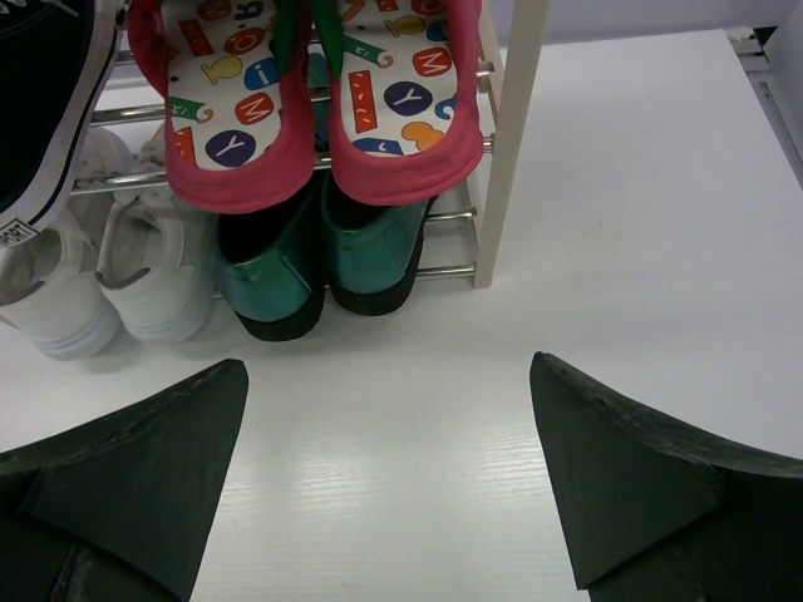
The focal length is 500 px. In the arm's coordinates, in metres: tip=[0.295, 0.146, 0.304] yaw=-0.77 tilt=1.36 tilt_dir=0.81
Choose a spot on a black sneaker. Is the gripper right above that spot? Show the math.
Black sneaker: at (57, 43)
Spot straight below the gripper: (431, 491)
Error right in the image ≈ -0.209 m
Error up in the image ≈ 0.232 m
Image right, in the arm's axes = (cos(yaw), sin(yaw)) = (cos(-0.77), sin(-0.77)) = (0.718, -0.696)
Image up, in the arm's axes = (-sin(yaw), cos(yaw)) = (0.696, 0.718)
Move = error right · image right + error up · image up = -0.209 · (0.718, -0.696) + 0.232 · (0.696, 0.718) = (0.011, 0.312) m
Target = tip + move = (0.295, 0.146) + (0.011, 0.312) = (0.306, 0.458) m
Length of the move = √(0.011² + 0.312²) = 0.312 m
Lined up (within 0.02 m)? 0.312 ≥ 0.02, so no
